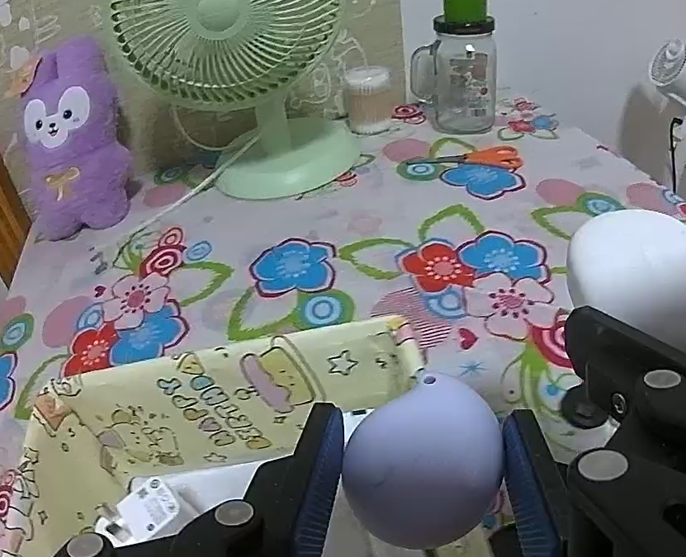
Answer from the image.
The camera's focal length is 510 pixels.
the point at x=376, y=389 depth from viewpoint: 0.254 meters
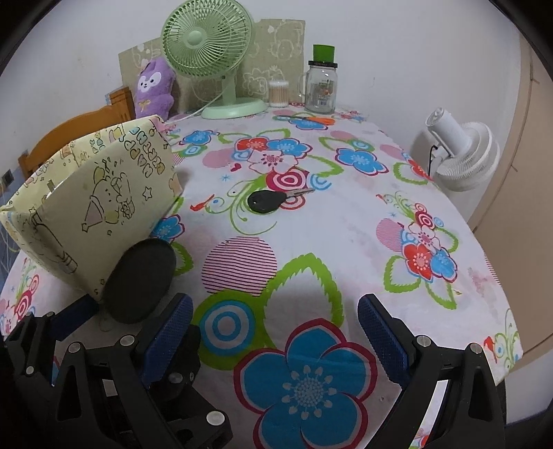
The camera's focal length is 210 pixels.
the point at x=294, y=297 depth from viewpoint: 0.142 meters
